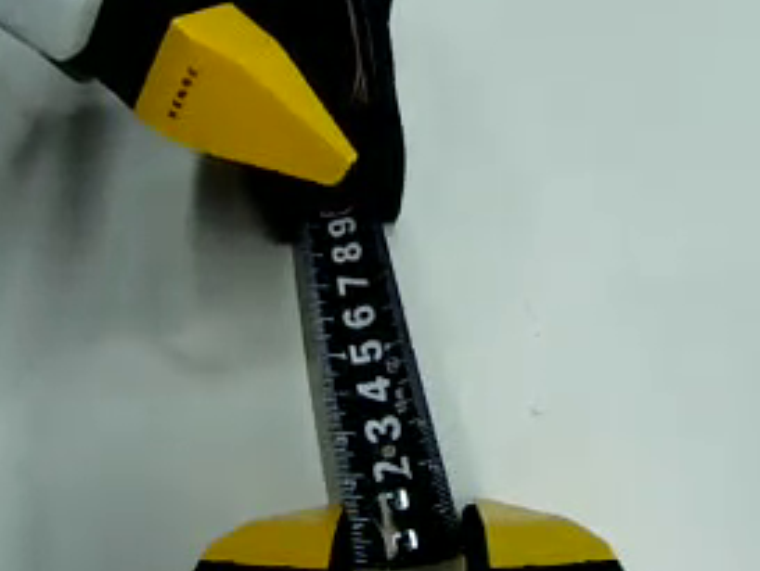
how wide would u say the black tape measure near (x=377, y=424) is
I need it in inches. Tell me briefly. In reality, the black tape measure near (x=377, y=424) is 1.0 in wide.
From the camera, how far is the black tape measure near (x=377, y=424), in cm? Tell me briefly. Measured from the camera, the black tape measure near (x=377, y=424) is 12.4 cm away.
